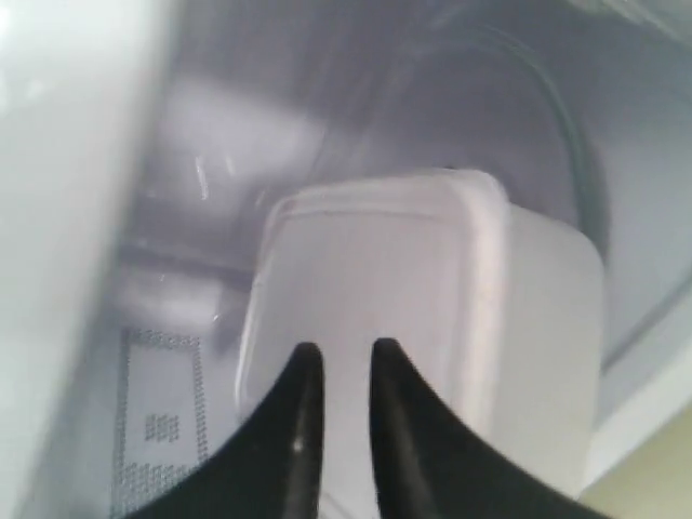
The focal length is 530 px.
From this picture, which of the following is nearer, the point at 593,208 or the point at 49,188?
the point at 49,188

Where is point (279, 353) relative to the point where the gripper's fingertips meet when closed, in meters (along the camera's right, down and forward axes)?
(-0.031, 0.025, 0.140)

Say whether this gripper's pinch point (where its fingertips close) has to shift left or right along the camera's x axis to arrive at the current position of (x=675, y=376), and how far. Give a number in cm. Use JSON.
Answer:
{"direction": "right", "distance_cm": 11.4}

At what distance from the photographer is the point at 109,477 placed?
0.282m

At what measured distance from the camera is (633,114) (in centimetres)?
21.5

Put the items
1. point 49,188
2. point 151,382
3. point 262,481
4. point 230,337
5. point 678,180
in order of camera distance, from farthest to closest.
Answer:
1. point 230,337
2. point 151,382
3. point 678,180
4. point 49,188
5. point 262,481

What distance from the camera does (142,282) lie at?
0.402 m

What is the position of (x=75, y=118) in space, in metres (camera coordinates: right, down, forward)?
(-0.042, -0.018, 0.083)

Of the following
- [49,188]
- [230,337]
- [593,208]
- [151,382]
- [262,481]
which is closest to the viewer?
[262,481]

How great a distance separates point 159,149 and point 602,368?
0.334 metres

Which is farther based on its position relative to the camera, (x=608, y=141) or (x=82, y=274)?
(x=608, y=141)

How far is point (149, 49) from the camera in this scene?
0.080 meters

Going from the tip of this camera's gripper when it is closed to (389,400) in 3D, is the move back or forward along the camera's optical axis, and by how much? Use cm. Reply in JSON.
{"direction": "back", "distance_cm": 2.9}

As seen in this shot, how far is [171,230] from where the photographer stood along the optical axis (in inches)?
16.62

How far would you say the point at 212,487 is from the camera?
0.065m

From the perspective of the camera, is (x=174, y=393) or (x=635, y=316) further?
(x=174, y=393)

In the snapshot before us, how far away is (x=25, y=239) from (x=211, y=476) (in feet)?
0.184

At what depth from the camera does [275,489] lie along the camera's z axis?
0.213 feet

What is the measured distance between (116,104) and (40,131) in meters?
0.012

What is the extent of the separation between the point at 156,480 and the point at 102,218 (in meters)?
0.248

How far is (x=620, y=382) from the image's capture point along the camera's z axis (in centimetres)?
19.5

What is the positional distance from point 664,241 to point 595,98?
0.240 feet

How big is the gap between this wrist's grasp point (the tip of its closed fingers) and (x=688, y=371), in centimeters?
13.2

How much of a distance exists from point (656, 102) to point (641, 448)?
143 mm

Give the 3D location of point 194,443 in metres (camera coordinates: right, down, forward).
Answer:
(-0.092, 0.126, 0.328)

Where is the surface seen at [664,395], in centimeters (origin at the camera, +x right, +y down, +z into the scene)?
(11.2, 5.5, 18.8)

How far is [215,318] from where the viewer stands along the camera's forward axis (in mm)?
421
